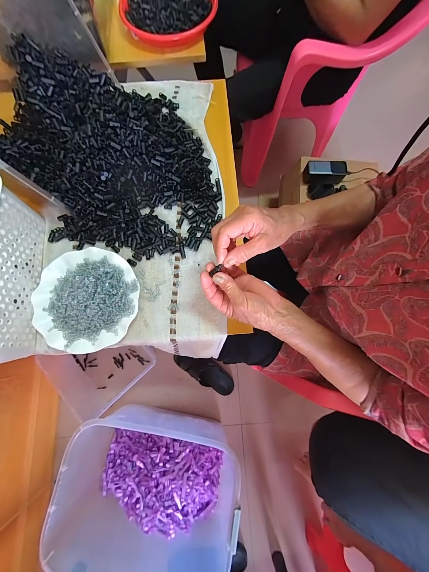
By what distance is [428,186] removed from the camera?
246 millimetres

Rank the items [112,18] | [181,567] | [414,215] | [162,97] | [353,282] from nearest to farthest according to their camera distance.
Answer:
[414,215] < [353,282] < [162,97] < [112,18] < [181,567]

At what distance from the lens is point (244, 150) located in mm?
929

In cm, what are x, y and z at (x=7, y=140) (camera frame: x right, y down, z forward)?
(-36.8, -26.0, 38.1)

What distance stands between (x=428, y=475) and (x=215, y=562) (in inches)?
29.90

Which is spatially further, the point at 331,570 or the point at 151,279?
the point at 331,570

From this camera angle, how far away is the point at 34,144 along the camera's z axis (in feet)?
1.31

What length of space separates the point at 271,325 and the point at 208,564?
0.89 metres

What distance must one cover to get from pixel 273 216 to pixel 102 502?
1031mm

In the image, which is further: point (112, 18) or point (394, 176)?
point (112, 18)

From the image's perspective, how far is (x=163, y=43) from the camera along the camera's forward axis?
20.33 inches

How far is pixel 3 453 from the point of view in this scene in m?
0.59

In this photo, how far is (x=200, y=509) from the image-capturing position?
2.300 ft

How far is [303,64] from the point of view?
0.55 meters

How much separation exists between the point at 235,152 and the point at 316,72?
16.48 inches

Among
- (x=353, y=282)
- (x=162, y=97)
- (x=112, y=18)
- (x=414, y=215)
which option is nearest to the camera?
(x=414, y=215)

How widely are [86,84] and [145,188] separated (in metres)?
0.21

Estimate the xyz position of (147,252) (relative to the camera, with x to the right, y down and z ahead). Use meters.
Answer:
(-0.130, -0.064, 0.417)

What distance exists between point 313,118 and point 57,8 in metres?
0.76

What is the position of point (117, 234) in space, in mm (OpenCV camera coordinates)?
(-189, -100, 419)

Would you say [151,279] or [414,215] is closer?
[414,215]

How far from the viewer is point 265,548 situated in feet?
2.39

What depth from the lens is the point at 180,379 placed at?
2.733ft
